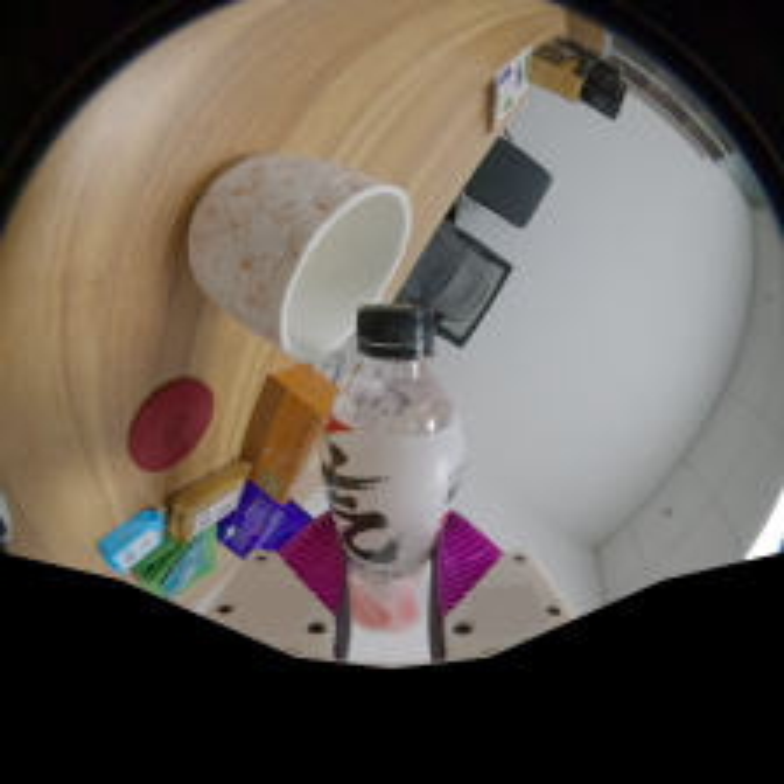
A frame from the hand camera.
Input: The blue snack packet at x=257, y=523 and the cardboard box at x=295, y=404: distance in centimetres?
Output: 20.6cm
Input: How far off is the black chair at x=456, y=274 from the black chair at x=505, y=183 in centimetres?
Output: 55.5cm
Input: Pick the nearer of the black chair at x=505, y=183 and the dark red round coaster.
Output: The dark red round coaster
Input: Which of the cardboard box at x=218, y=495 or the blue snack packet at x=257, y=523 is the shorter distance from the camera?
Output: The cardboard box
